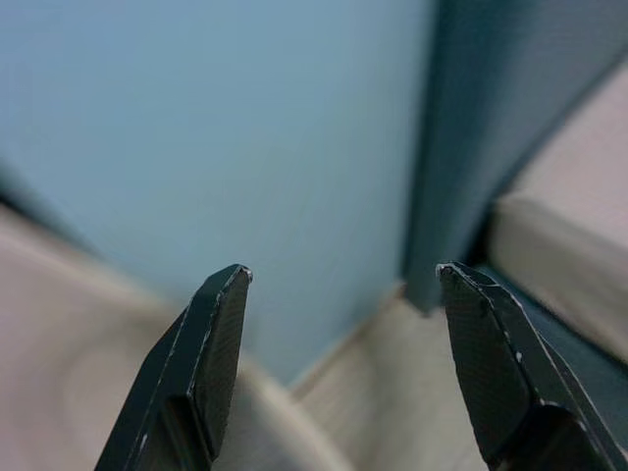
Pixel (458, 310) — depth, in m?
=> about 0.10 m
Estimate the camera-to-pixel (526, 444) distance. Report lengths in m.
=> about 0.07 m
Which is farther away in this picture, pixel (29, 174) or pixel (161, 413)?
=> pixel (29, 174)
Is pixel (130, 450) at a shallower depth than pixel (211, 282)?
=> yes
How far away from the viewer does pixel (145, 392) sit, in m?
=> about 0.07 m
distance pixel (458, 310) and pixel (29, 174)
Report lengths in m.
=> about 0.25 m
